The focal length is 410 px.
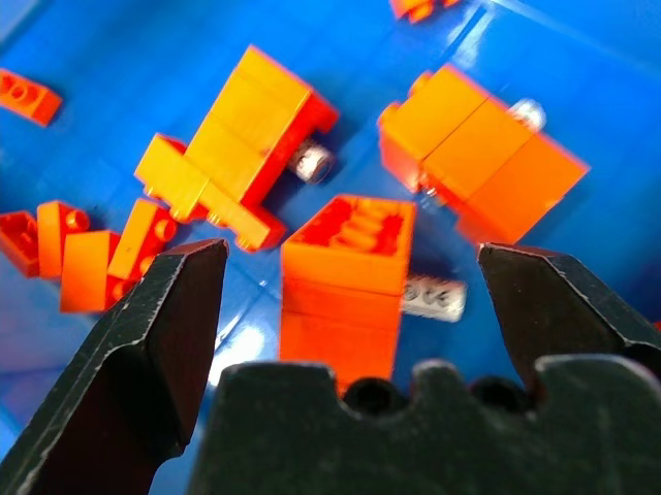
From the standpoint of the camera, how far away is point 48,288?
16.5 centimetres

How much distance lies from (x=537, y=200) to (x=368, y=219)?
4.9 cm

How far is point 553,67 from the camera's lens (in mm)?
155

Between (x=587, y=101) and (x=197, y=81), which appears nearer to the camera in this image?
(x=587, y=101)

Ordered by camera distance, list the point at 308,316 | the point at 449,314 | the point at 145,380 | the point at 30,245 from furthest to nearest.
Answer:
the point at 30,245
the point at 449,314
the point at 308,316
the point at 145,380

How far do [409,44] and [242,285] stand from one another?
0.392 feet

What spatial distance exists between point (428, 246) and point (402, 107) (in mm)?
49

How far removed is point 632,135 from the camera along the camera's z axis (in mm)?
144

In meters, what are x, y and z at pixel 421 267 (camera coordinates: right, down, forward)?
(0.034, 0.008, 0.145)

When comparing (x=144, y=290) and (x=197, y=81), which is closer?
(x=144, y=290)

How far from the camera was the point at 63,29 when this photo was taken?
0.20 m

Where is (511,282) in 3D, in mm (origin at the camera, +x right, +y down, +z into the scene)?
(41, 8, 89)

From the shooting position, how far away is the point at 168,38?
0.19 m

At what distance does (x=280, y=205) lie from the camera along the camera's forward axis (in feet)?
0.52

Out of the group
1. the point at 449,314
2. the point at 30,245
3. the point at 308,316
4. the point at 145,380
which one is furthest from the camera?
the point at 30,245

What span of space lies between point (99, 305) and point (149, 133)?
7.8cm

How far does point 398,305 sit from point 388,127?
61 millimetres

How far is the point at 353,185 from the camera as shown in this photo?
0.15 m

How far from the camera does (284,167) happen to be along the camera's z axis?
161 mm

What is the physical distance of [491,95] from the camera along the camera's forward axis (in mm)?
157

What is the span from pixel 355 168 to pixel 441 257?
4.7 centimetres

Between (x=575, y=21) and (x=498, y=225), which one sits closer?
(x=498, y=225)

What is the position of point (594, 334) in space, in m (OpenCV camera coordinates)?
(0.043, 0.014, 0.065)
